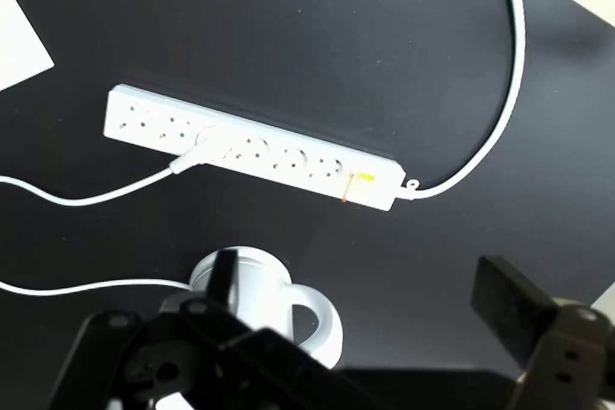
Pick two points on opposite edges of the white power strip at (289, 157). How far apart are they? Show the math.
Real size ≈ 32.4 cm
Edge pixels: (106, 108), (399, 187)
Size in pixels = √((399 - 106)² + (187 - 108)²) = 303 px
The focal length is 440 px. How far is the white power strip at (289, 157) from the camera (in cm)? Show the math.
Distance = focal length · real size / size in pixels = 440 · 32.4 / 303 = 47.0 cm
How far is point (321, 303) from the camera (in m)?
0.506
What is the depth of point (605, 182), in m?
0.546
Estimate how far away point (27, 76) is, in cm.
46.2
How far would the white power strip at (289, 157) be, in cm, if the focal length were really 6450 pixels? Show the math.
Distance = focal length · real size / size in pixels = 6450 · 32.4 / 303 = 689.7 cm
